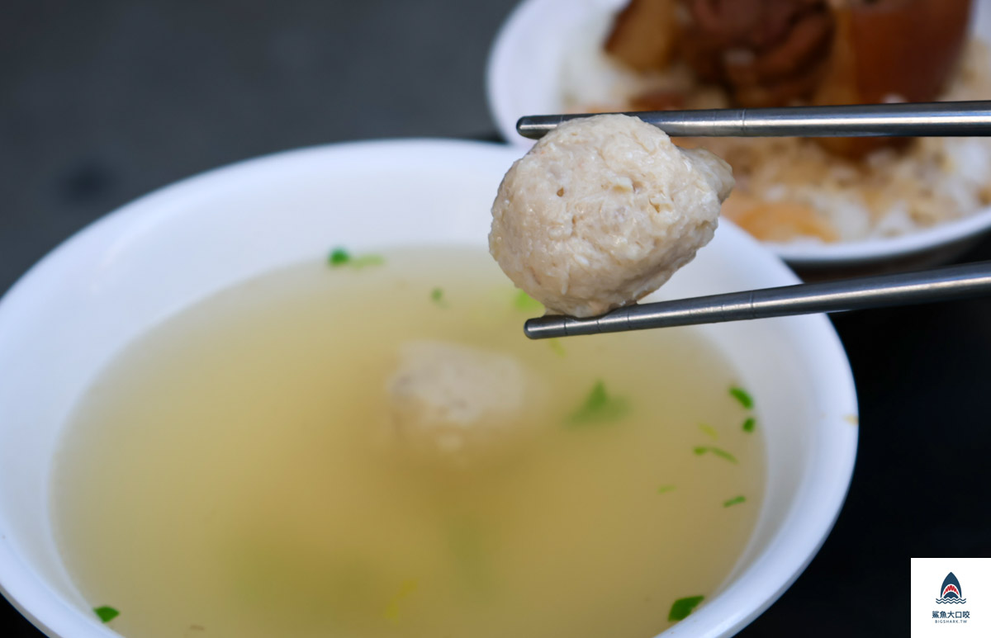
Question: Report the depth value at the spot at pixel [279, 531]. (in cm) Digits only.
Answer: 28.8

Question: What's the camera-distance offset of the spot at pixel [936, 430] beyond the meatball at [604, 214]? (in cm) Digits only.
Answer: 7.4

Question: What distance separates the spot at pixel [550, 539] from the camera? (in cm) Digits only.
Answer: 28.1

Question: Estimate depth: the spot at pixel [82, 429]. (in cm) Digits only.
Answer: 30.2

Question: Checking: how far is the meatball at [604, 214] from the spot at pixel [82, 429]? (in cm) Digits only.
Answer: 13.0

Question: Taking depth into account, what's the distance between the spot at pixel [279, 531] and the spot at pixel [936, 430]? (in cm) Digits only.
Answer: 13.9

